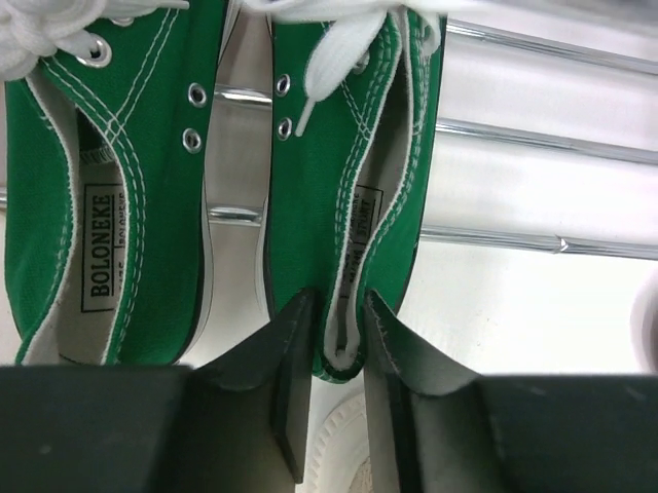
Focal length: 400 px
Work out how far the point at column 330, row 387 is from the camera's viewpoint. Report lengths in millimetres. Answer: 210
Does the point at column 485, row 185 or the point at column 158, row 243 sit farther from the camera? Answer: point at column 485, row 185
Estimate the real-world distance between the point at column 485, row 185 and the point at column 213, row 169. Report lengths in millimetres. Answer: 158
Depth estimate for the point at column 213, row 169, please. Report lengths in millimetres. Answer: 206
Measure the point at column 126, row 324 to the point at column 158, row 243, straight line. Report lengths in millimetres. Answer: 30
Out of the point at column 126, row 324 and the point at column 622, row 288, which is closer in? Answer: point at column 126, row 324
